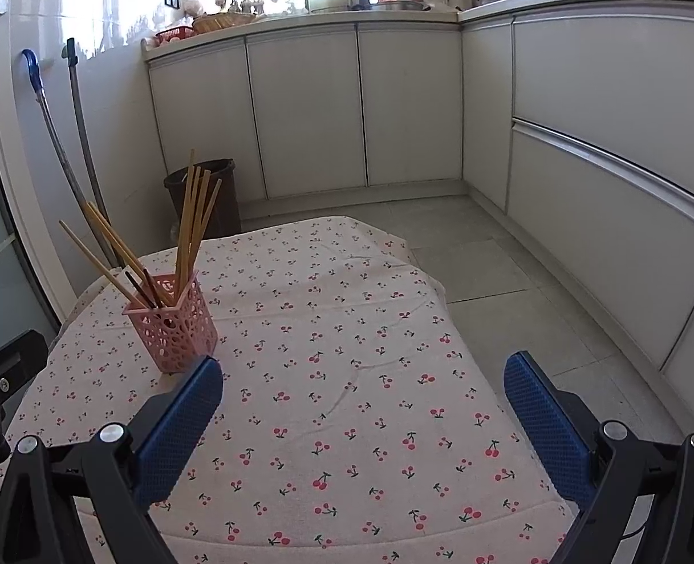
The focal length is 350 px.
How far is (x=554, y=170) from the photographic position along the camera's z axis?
74.5 cm

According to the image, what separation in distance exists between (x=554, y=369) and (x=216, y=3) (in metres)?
2.095

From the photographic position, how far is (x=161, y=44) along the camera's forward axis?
1.010 m

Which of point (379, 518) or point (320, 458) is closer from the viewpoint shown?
point (379, 518)

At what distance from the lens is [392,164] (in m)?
1.335

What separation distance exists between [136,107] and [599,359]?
1.567 m

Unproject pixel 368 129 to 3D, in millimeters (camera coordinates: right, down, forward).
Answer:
(76, -577, 1243)

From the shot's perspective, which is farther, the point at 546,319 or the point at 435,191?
the point at 435,191

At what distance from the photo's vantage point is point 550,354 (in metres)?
0.670

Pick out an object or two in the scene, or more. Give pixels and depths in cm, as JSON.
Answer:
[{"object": "holder", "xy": [174, 326], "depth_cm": 34.9}]

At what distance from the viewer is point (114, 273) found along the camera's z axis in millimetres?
654

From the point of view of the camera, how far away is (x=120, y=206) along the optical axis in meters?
0.906

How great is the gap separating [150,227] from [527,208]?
1.245 metres

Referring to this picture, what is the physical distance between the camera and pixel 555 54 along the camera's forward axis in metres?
0.597

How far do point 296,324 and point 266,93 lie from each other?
3.373 ft

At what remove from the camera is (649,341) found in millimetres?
489

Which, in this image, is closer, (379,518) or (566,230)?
(379,518)

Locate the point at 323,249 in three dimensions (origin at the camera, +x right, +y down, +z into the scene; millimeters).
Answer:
(-41, -55, 593)
